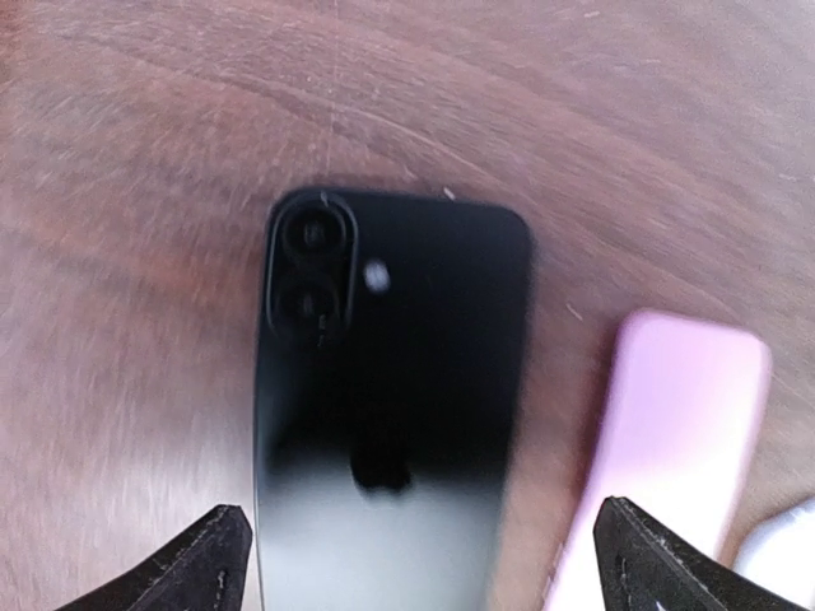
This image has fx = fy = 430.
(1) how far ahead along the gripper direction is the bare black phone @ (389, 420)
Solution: approx. 3 centimetres
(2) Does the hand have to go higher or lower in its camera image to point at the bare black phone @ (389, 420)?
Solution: up
